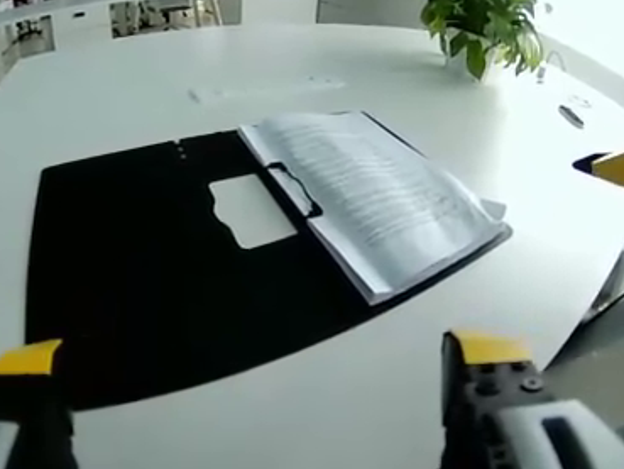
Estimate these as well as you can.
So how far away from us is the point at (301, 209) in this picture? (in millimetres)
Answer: 354
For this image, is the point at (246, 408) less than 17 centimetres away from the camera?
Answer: Nope.
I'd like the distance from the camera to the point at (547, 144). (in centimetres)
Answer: 60.3
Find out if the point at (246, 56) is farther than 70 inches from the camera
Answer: Nope.
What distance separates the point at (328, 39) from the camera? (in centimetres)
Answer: 95.5
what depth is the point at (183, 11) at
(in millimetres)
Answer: 3393
